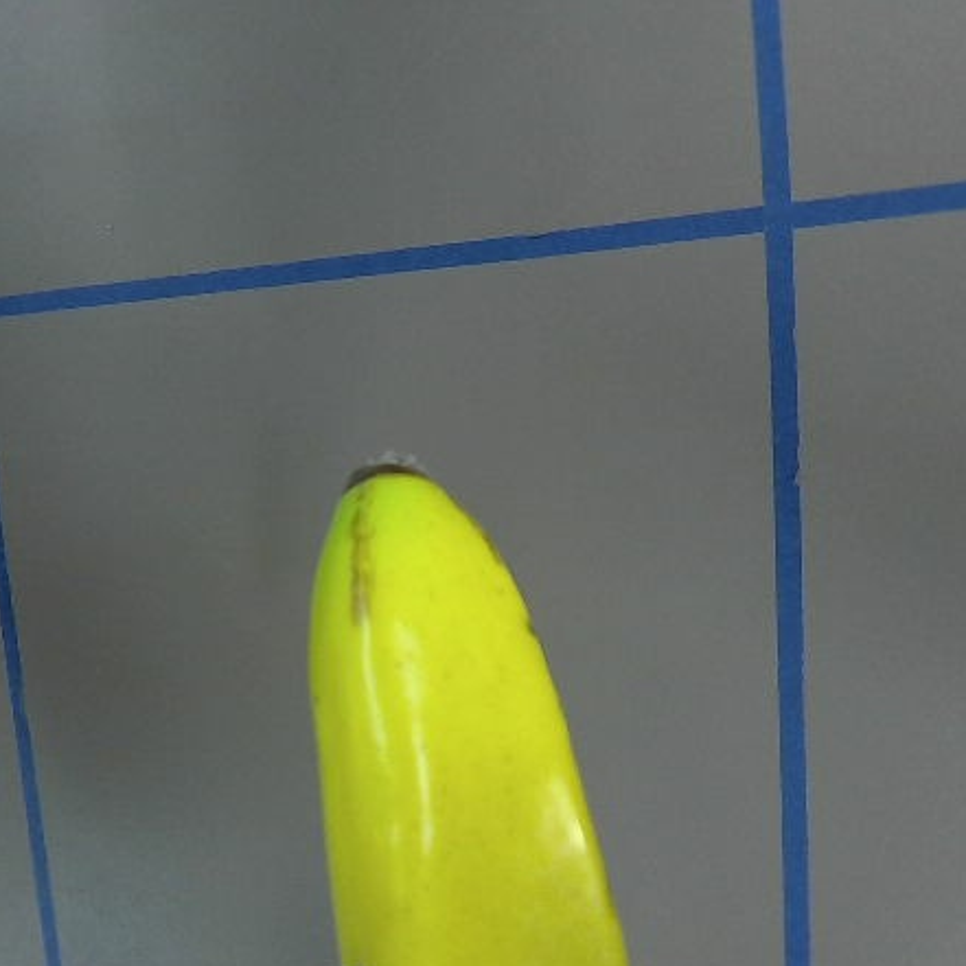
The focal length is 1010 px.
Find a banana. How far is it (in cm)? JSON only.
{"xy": [467, 875], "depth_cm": 14.4}
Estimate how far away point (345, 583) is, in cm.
16.1
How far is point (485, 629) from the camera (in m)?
0.159
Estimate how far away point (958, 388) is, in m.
0.383
